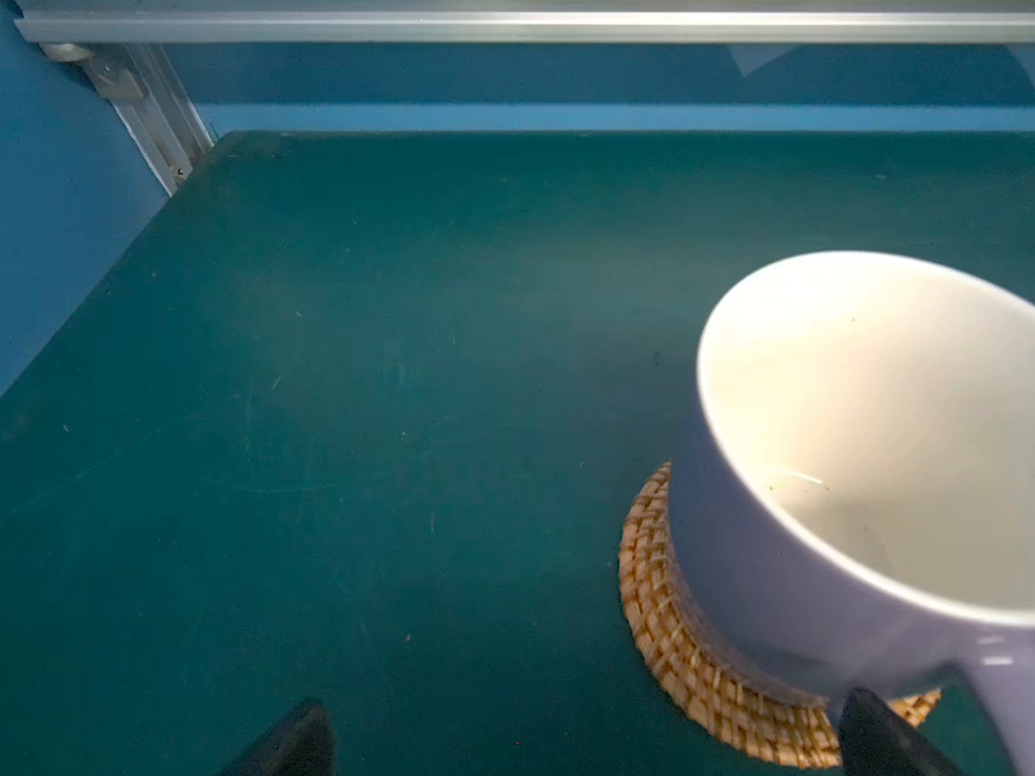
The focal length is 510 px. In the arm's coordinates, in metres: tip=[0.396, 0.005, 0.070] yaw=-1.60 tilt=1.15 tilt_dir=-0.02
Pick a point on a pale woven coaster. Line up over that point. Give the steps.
Pale woven coaster: pixel (786, 734)
Spot straight below the gripper: (577, 767)
Offset right in the image ≈ 0.057 m
Offset up in the image ≈ 0.007 m
Image right, in the arm's axes = (cos(yaw), sin(yaw)) = (cos(-1.60), sin(-1.60)) = (-0.029, -1.000)
Image up, in the arm's axes = (-sin(yaw), cos(yaw)) = (1.000, -0.029)
Move = offset right · image right + offset up · image up = 0.057 · (-0.029, -1.000) + 0.007 · (1.000, -0.029) = (0.005, -0.057) m
New position = tip + move = (0.396, 0.005) + (0.005, -0.057) = (0.401, -0.052) m
Length of the move = √(0.005² + (-0.057)²) = 0.057 m
Already lined up (within 0.02 m)? 0.057 ≥ 0.02, so no
